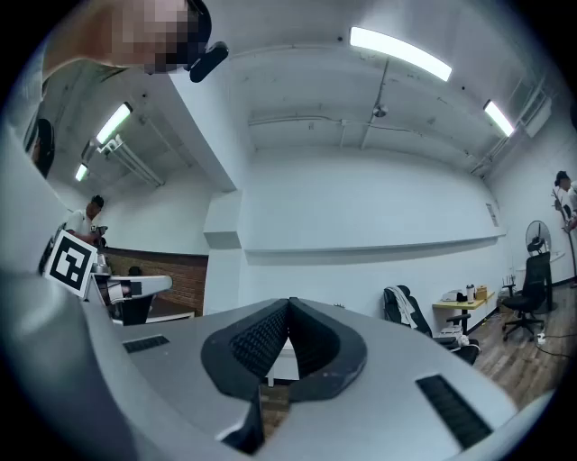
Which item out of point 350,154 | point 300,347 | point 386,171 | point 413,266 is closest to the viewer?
point 300,347

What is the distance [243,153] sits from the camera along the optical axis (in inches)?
62.06

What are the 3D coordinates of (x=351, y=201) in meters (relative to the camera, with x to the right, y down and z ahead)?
(0.708, -0.333, 1.454)

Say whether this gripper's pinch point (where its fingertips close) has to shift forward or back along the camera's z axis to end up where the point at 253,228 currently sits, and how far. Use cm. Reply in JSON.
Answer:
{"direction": "forward", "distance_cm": 133.7}

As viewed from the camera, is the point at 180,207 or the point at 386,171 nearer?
the point at 386,171

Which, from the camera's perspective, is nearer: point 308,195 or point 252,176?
point 308,195

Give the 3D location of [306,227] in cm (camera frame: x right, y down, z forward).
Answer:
(17.6, -3.2, 139.2)

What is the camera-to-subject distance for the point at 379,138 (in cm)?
161.4

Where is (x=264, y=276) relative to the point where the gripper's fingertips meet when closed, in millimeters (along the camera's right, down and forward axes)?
(-254, 446, 1299)

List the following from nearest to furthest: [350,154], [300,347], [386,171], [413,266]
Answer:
[300,347] → [413,266] → [386,171] → [350,154]

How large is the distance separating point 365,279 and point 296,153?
1871 millimetres

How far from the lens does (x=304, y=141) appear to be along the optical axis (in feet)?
6.04

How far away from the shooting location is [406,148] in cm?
164.9

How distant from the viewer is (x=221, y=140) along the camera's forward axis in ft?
3.47

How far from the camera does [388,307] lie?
41.24 inches

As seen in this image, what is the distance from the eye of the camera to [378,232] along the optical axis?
1291 millimetres

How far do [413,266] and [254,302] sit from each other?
185.8cm

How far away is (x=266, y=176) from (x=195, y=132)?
1018mm

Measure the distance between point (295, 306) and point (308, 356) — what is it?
37 mm

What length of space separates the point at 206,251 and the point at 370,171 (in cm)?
232.3

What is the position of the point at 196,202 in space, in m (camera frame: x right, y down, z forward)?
(-1.350, -0.413, 1.739)

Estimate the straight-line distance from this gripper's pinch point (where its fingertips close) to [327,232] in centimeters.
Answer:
130.3

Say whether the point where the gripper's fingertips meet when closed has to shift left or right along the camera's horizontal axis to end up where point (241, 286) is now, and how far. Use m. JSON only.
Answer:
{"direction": "left", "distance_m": 0.465}

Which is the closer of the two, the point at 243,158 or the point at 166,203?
the point at 243,158

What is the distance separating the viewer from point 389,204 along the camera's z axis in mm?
1395

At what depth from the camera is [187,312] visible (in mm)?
1170

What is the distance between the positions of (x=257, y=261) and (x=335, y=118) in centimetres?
216.3
